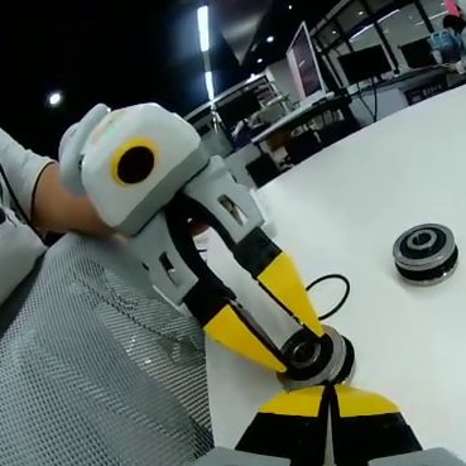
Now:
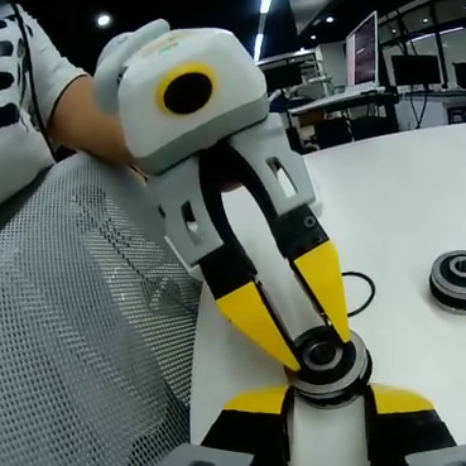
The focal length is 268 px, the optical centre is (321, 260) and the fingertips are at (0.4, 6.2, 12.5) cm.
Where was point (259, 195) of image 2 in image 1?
[219, 230]
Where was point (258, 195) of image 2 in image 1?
[219, 230]
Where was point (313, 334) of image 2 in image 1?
[296, 337]
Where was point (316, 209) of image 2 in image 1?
[267, 228]
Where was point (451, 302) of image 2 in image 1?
[417, 275]
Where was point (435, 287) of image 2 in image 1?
[398, 266]
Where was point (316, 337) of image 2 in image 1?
[298, 340]
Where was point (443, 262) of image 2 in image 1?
[402, 241]
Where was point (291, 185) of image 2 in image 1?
[242, 214]
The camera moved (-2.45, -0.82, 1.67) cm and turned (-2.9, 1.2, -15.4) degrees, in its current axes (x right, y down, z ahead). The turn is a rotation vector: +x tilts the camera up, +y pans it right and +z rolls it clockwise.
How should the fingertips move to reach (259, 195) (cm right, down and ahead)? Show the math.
In image 1: (219, 230)
Lens distortion: too large to triangulate
Depth by eye ≈ 13.2 cm
Right of the camera ≈ -3.2 cm
Down from the camera ≈ -3.4 cm
Offset = (right, down, depth) − fingertips = (-3.2, -3.4, 13.2) − (0.4, 6.2, 12.5) = (-3.6, -9.6, 0.7) cm
Between the fingers? no
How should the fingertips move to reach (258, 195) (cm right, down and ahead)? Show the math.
In image 1: (219, 230)
Lens distortion: too large to triangulate
Depth by eye ≈ 13.3 cm
Right of the camera ≈ -3.3 cm
Down from the camera ≈ -3.4 cm
Offset = (right, down, depth) − fingertips = (-3.3, -3.4, 13.3) − (0.4, 6.2, 12.5) = (-3.7, -9.6, 0.8) cm
Between the fingers? no
